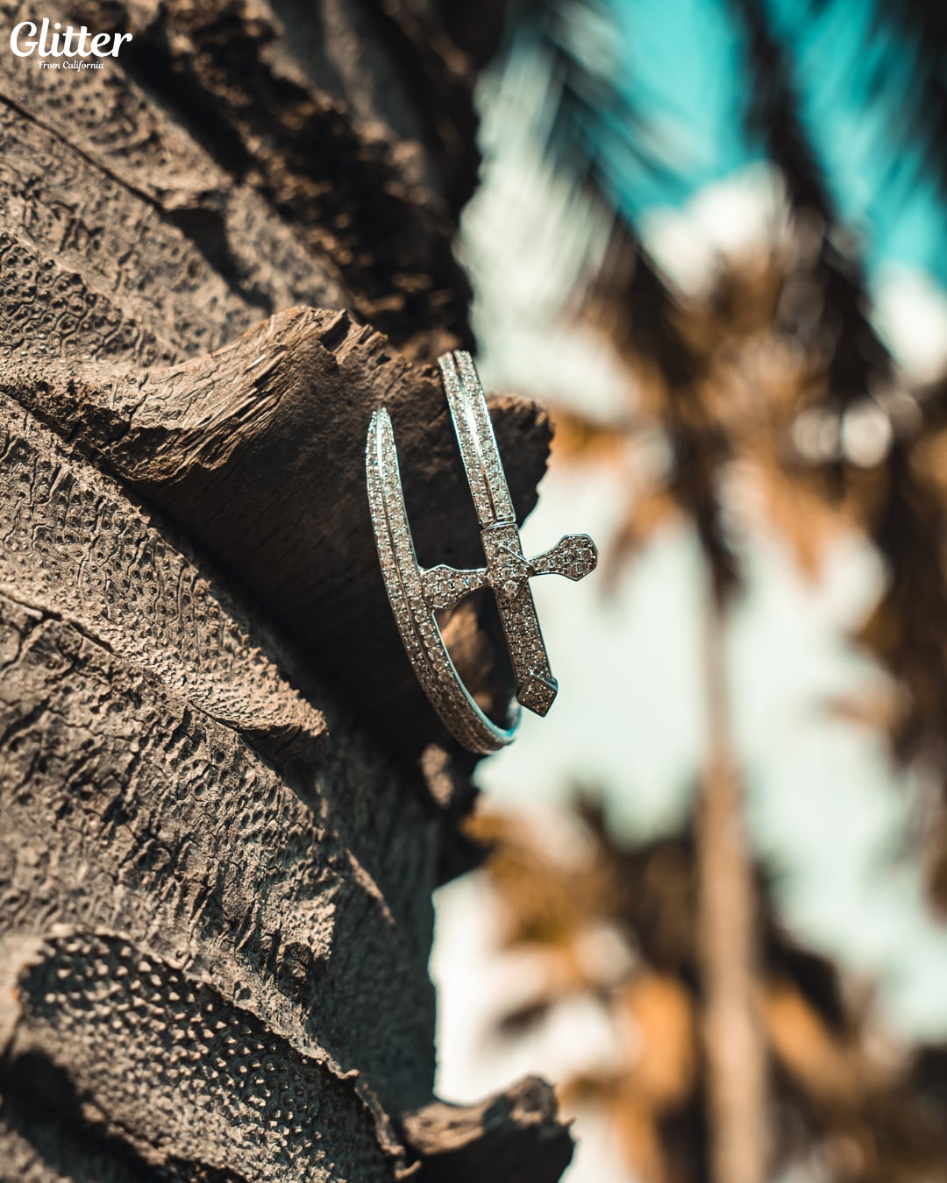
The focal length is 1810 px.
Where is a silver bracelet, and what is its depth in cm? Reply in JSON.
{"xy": [457, 584], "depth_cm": 27.7}
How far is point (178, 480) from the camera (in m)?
0.255
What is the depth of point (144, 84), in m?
0.301
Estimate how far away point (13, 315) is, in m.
0.254
